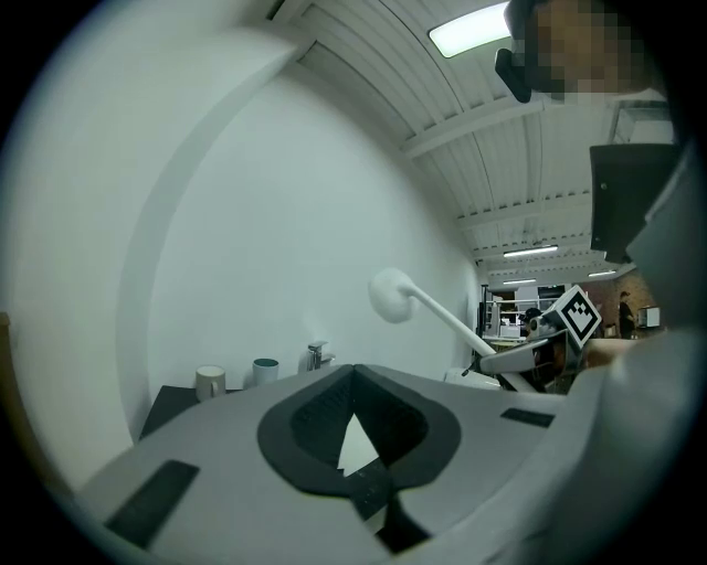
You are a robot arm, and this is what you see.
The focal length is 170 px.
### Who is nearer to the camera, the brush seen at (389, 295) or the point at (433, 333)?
the brush seen at (389, 295)

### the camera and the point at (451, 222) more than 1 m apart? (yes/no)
yes

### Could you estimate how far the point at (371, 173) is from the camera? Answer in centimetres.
approximately 109.0 cm

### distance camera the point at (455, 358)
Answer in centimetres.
approximately 209.6 cm

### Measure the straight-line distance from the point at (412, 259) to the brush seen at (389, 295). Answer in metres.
approximately 1.152 m

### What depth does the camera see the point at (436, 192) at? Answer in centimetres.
approximately 208.4 cm

